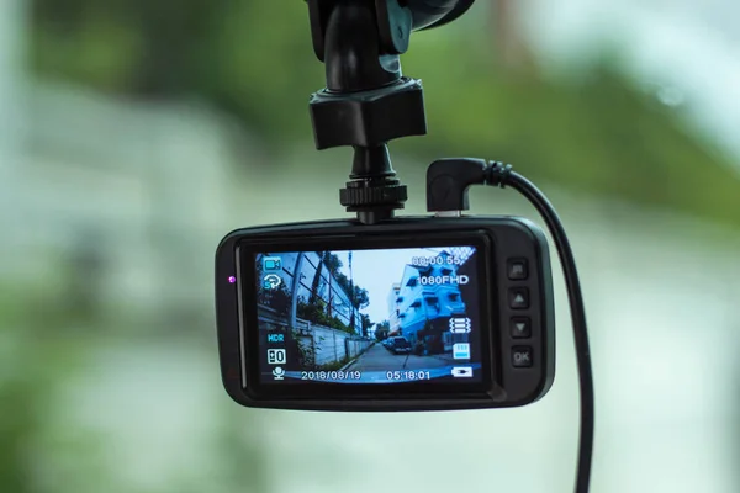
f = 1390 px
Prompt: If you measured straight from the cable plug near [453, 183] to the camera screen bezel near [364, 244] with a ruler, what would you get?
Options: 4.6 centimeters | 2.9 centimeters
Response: 2.9 centimeters

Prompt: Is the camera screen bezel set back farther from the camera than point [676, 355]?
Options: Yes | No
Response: No

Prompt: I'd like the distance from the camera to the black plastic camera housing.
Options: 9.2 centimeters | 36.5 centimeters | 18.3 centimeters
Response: 36.5 centimeters

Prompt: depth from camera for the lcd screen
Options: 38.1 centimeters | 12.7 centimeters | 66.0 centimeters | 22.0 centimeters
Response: 38.1 centimeters

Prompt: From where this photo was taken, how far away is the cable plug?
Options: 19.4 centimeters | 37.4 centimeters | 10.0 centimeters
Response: 37.4 centimeters

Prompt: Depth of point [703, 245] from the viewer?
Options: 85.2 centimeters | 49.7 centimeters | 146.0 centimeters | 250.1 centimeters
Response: 49.7 centimeters

